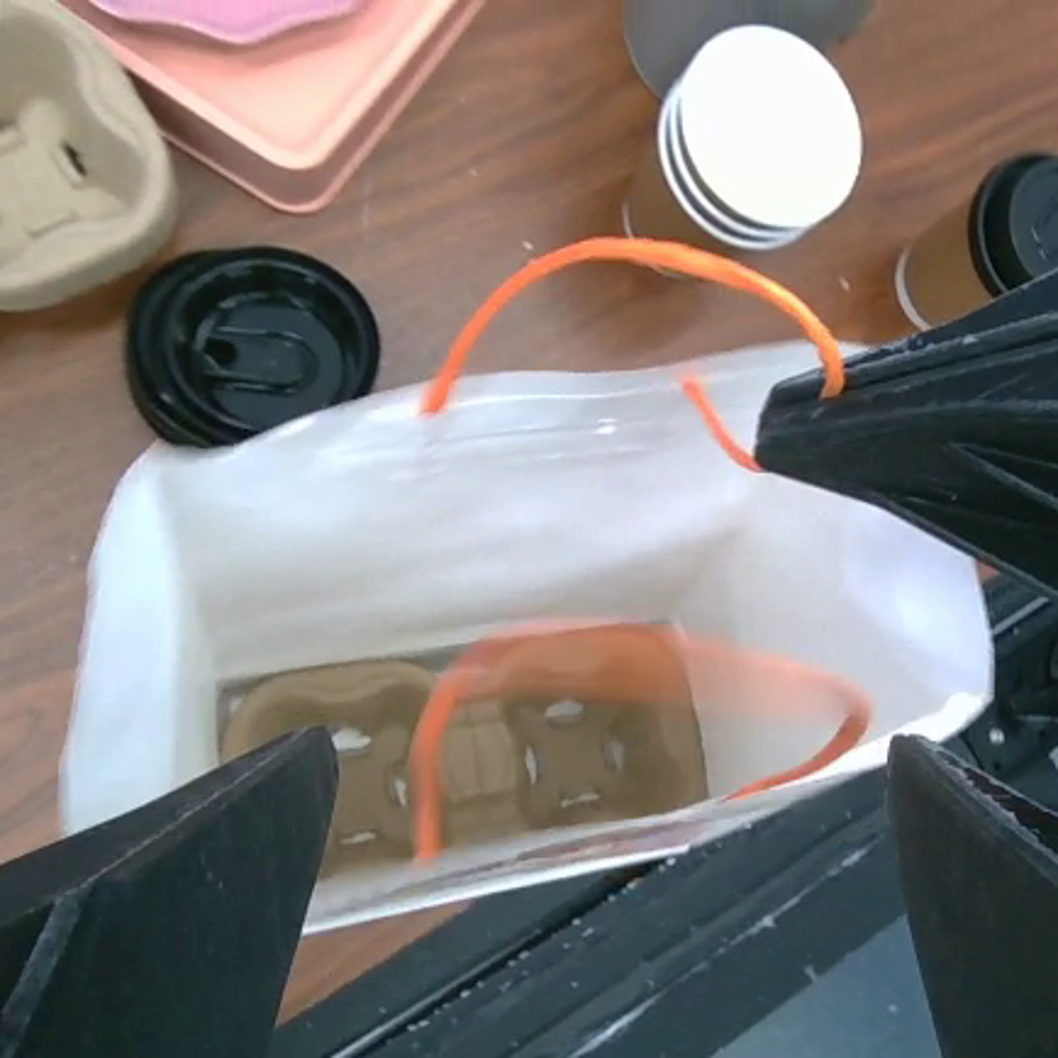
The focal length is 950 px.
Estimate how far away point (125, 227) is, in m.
0.372
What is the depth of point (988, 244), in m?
0.503
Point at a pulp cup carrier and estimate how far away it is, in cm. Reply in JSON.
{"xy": [522, 756], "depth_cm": 46.0}
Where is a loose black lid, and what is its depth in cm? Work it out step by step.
Position in the image: (249, 347)
Endpoints: (127, 380), (360, 292)
Size in the image = √((360 - 127)² + (380 - 292)²) = 249 px
True size ≈ 10.0 cm
Depth = focal length × true size / size in the image = 950 × 10.0 / 249 = 38.2 cm
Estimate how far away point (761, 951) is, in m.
0.541
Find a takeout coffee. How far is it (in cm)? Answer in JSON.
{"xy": [1029, 225], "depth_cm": 49.7}
